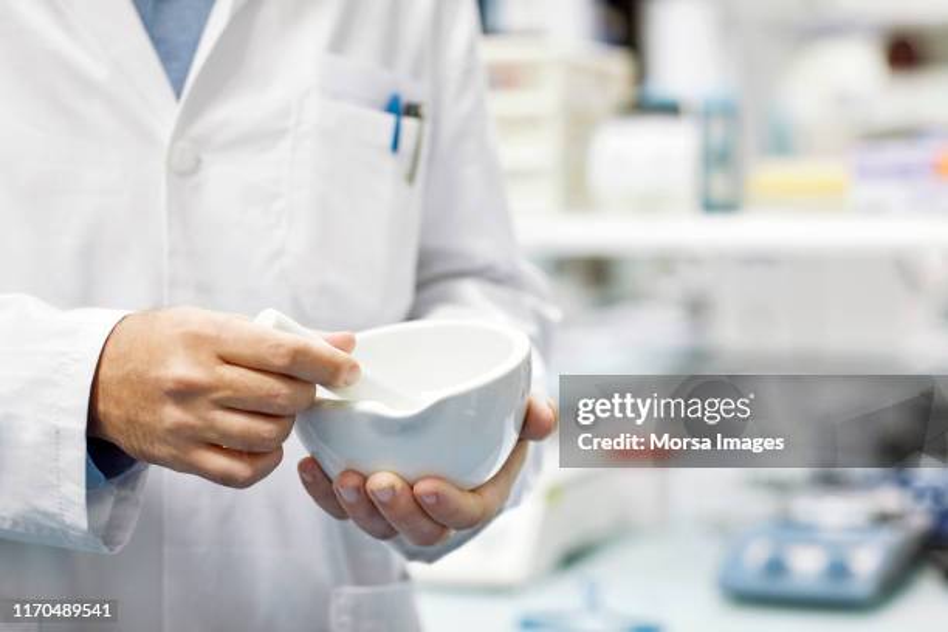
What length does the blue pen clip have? Roughly 0.04 meters.
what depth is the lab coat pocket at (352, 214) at Roughly 1.47 meters.
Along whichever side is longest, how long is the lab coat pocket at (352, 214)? Roughly 0.16 meters.
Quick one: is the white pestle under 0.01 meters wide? Nope.
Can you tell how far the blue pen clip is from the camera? Roughly 1.50 meters.
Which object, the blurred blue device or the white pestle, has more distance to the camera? The blurred blue device.
